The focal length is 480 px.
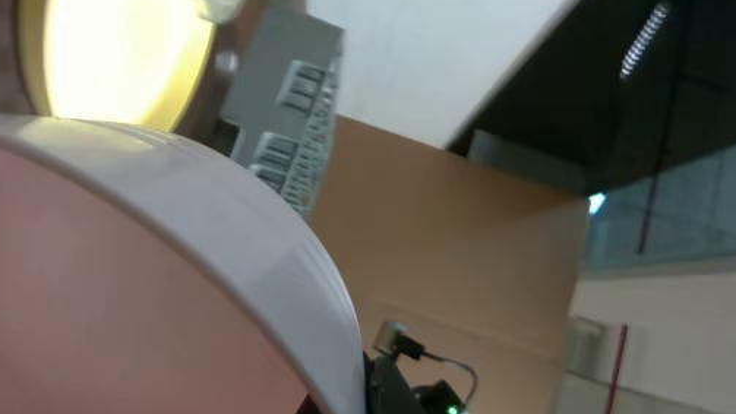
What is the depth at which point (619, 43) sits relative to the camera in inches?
40.76

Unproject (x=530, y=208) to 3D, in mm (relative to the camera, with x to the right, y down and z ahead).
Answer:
(428, 4, 1268)

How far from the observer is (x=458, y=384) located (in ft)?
3.749

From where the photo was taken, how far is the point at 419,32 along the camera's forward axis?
0.819 m

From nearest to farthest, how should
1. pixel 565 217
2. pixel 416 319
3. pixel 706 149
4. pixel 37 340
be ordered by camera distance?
pixel 37 340 → pixel 416 319 → pixel 565 217 → pixel 706 149

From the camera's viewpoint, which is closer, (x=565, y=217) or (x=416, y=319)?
(x=416, y=319)

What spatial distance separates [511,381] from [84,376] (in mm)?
1178

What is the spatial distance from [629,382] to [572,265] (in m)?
1.204

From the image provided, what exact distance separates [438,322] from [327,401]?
45.32 inches

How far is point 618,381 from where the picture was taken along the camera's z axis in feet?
7.056

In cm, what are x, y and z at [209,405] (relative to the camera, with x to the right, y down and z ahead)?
(-4.6, 5.8, 13.5)

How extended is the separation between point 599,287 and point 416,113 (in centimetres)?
166.2

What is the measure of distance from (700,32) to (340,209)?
45.21 inches

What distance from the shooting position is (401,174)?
1.236 meters

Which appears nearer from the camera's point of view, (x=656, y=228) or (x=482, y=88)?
(x=482, y=88)

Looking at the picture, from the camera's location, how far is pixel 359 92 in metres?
1.086

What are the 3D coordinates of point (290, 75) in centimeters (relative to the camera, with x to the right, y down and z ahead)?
(-9.0, -15.2, 54.7)

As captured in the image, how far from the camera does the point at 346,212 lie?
3.901ft

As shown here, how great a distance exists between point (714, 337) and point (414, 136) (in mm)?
1412

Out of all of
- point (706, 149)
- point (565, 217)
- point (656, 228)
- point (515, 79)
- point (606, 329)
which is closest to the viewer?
point (515, 79)

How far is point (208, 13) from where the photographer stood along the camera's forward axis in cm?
16.4

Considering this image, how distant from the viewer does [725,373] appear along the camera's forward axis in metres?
1.700

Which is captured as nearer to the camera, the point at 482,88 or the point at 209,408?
the point at 209,408
